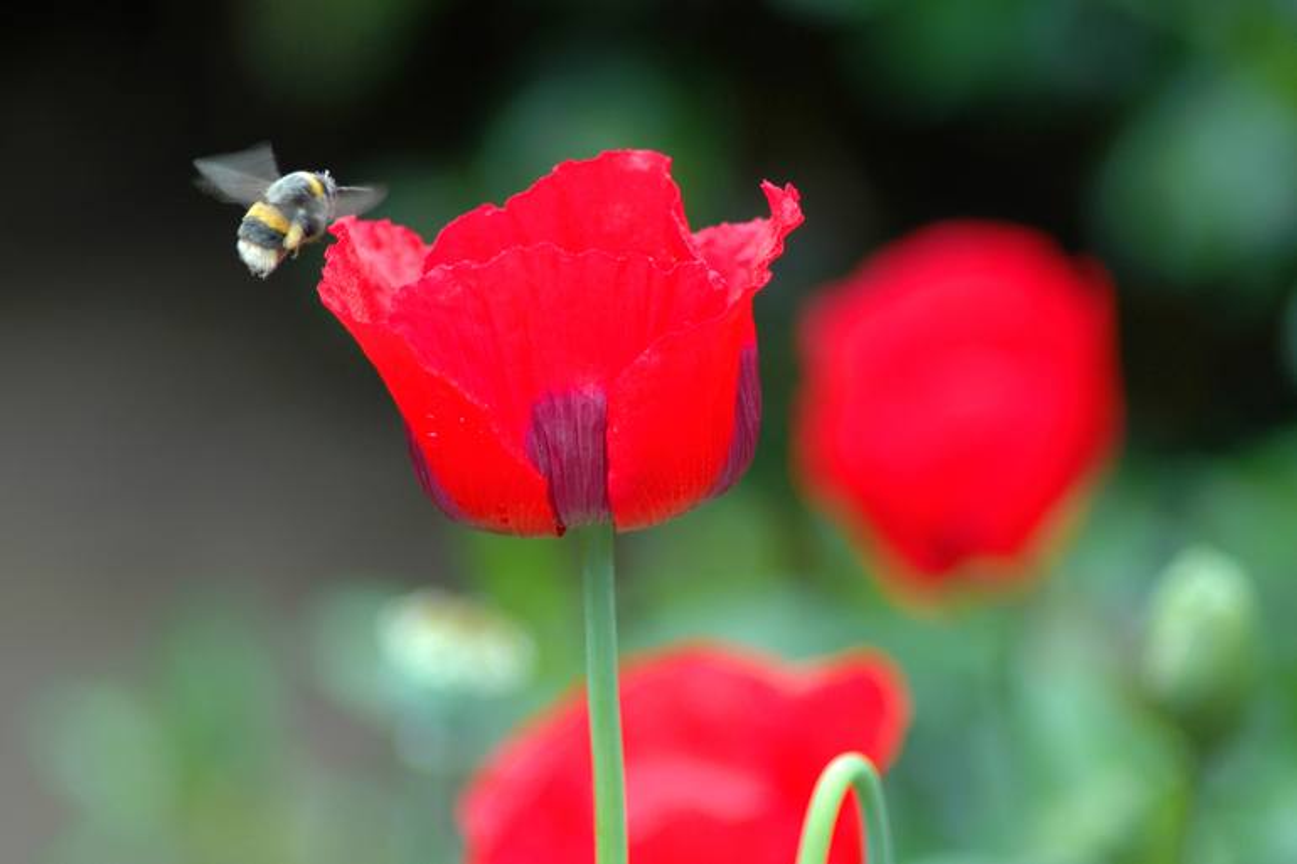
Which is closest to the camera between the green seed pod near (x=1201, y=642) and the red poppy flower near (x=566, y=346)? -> the red poppy flower
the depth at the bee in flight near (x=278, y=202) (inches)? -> 21.2in
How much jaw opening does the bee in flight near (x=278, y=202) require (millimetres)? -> 28mm
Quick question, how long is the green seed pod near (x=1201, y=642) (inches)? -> 1.4in
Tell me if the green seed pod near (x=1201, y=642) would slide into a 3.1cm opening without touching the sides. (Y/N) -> Y
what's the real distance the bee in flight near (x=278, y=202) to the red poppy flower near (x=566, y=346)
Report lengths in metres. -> 0.105m
